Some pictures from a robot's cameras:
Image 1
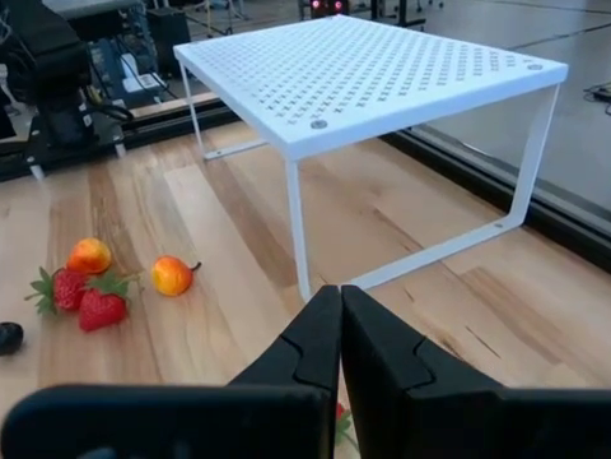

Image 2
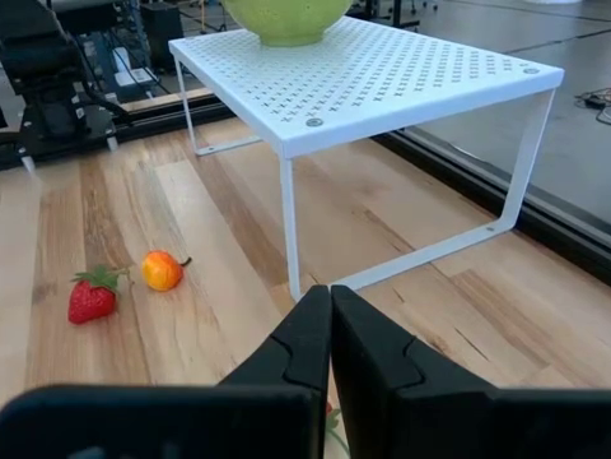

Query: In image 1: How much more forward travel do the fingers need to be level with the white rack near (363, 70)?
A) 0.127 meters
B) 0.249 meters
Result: B)
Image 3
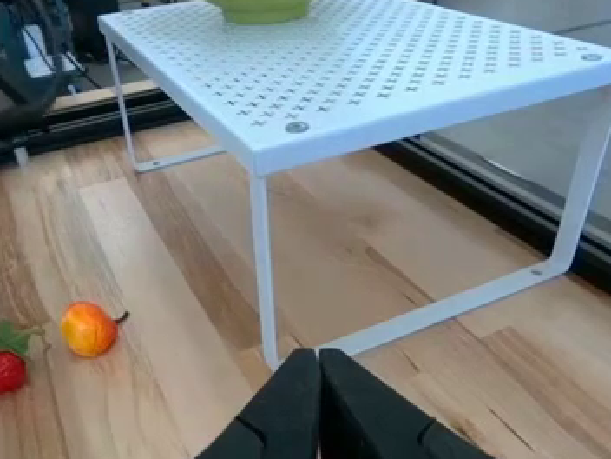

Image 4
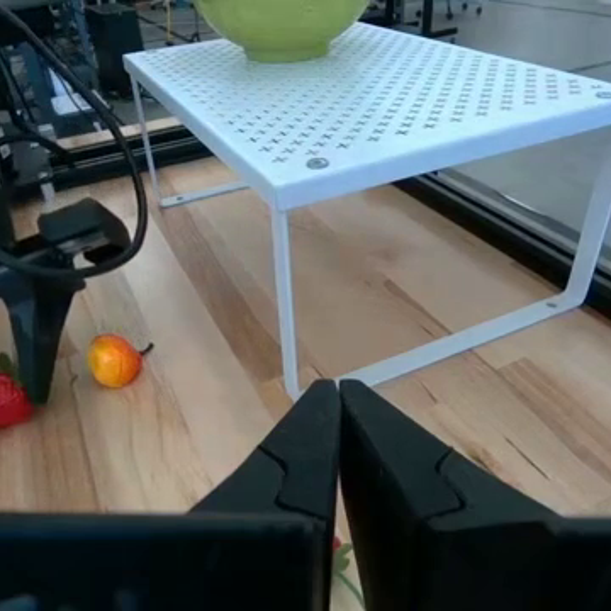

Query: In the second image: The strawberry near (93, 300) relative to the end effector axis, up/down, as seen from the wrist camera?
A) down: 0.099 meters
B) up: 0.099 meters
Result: A)
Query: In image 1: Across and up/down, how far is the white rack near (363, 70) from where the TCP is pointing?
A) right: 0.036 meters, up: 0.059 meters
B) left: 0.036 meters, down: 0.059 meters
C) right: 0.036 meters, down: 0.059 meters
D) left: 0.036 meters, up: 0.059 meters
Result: A)
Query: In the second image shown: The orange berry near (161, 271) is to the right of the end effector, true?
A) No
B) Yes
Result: A)
